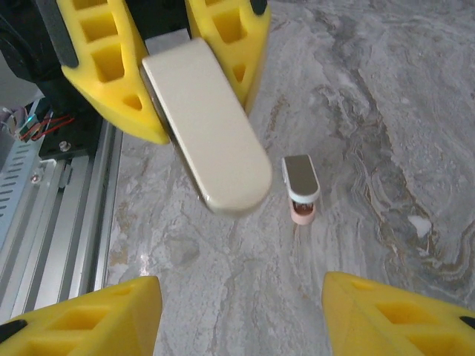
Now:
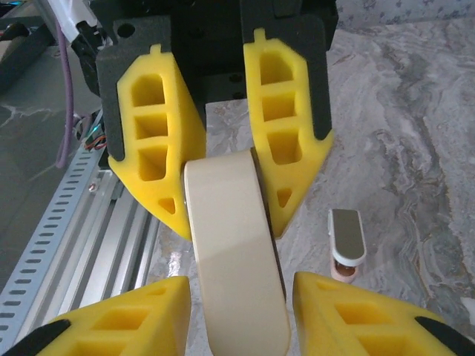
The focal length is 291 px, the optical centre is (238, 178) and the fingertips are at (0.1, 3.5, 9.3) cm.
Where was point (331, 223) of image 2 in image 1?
[284, 168]
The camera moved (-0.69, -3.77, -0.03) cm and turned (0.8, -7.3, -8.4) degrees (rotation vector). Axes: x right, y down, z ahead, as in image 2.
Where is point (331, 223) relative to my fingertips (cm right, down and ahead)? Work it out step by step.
In image 1: (284, 168)
Lens distortion: small
With the camera's turn undone = (284, 168) rotated by (-0.8, 7.3, 8.4) degrees = (324, 182)
Parallax in y = 182 - 223 = -41 px
Pixels from centre = 182 - 178 = 4 px
Depth = (focal length · move down - pixels from centre · move ahead) / parallax = (291 · (-3.77) - 4 · (-0.03)) / (-41) = (-1097.07 - (-0.12)) / (-41) = -1096.95 / (-41) = 26.8 cm
Right of the camera = (x - centre x) · depth / focal length = (331 - 238) · 26.8 / 291 = 8.6 cm
Down from the camera = (y - centre y) · depth / focal length = (223 - 178) · 26.8 / 291 = 4.1 cm
From the fingertips = (right, down, depth) - fingertips = (8.6, 4.1, 26.8) - (0.1, 3.5, 9.3) = (8.5, 0.6, 17.5) cm
Is that point where the fingertips would close? no
